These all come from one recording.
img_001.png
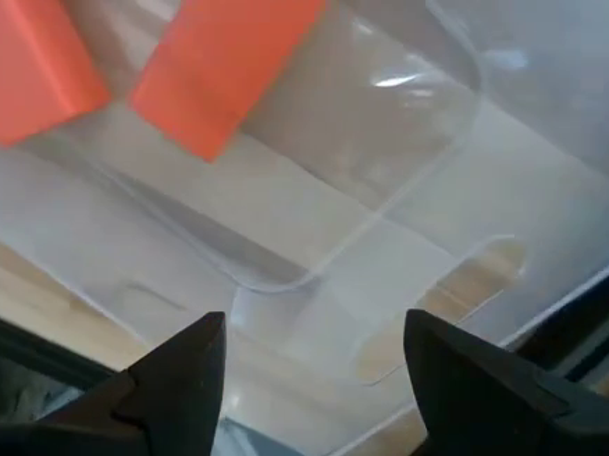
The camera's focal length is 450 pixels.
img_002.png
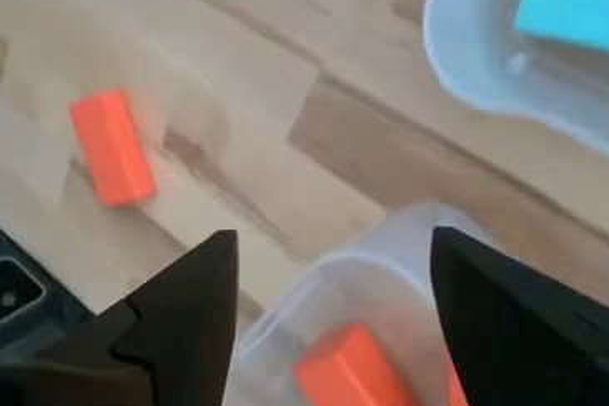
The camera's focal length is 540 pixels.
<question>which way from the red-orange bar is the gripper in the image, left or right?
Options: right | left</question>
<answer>right</answer>
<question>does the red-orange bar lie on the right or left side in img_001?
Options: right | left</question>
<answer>left</answer>
